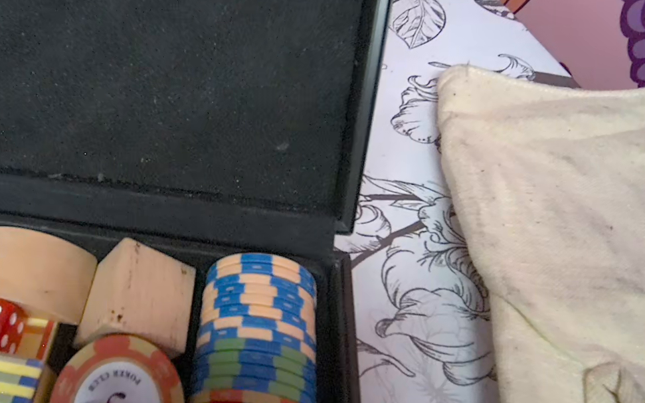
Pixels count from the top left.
From the viewpoint of this photo, the cream glove @ (609,240) is 22.5 cm away.
Of the spot at pixel (509,214) and the spot at pixel (331,402), the more remote from the camera is the spot at pixel (509,214).
The spot at pixel (632,170) sits 26.5 cm from the camera.
Comparing the spot at pixel (95,95) with the spot at pixel (507,356), the nearer to the camera is the spot at pixel (95,95).
The photo places the spot at pixel (554,396) at a depth of 18.1 cm.
The spot at pixel (218,385) sits 12.8 cm from the camera.
The cream glove @ (609,240) lies at a distance from the spot at pixel (95,95) of about 21.9 cm.
